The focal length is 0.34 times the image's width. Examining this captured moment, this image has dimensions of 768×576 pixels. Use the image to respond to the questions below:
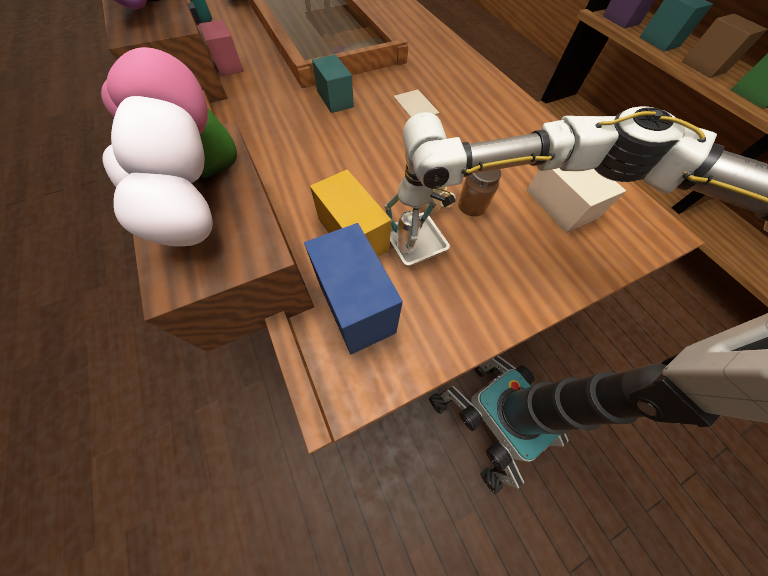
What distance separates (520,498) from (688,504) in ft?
2.64

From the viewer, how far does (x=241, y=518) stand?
1312mm

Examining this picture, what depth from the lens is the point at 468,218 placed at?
3.056ft

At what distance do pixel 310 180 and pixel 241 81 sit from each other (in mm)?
686

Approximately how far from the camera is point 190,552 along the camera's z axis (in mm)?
1254

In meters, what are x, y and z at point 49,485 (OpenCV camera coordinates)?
(-1.560, 0.921, 1.349)

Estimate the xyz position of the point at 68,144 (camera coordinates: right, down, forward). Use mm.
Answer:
(-2616, -1190, 2399)

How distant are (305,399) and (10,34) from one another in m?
5.56

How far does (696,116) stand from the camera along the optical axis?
1838 mm

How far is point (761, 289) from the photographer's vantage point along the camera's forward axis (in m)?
1.54

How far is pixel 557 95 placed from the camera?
224.4cm

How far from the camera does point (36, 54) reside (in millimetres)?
3002

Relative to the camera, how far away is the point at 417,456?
4.727 ft

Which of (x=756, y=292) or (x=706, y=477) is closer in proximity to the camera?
(x=706, y=477)

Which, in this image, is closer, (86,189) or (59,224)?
(59,224)

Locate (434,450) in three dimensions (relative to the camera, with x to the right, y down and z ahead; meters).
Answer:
(0.254, 0.817, 1.455)

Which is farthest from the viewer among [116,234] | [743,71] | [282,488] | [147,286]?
[116,234]

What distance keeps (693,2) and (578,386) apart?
6.820 ft

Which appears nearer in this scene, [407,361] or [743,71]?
[407,361]

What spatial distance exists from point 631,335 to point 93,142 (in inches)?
167.83

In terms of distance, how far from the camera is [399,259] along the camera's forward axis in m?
0.85

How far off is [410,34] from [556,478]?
7.653 ft

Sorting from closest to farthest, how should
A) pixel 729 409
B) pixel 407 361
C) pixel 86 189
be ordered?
1. pixel 729 409
2. pixel 407 361
3. pixel 86 189
